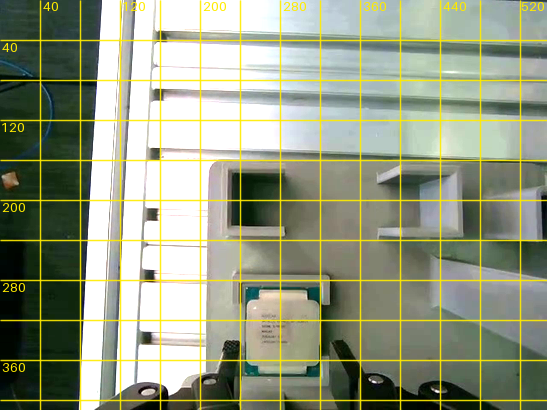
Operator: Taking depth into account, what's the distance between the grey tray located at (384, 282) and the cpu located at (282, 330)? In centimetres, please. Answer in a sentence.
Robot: That's roughly 7.1 cm.
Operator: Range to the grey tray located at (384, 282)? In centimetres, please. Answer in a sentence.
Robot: It's 21.3 cm away.
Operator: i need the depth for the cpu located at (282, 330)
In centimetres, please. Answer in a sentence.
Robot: The cpu located at (282, 330) sits about 19.5 cm away.
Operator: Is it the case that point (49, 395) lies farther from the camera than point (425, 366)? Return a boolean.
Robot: true
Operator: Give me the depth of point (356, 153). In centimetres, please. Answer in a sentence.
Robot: I'd estimate 22.2 cm.
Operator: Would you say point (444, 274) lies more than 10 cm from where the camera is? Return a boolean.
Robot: true
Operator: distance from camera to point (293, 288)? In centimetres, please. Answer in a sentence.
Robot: That's 20.1 cm.
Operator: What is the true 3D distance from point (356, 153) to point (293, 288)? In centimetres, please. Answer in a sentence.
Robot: It comes to 9.6 cm.
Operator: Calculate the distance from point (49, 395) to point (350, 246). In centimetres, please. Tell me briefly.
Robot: Close to 125.6 cm.
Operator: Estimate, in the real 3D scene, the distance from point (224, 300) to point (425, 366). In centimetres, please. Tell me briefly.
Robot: Roughly 13.3 cm in a straight line.
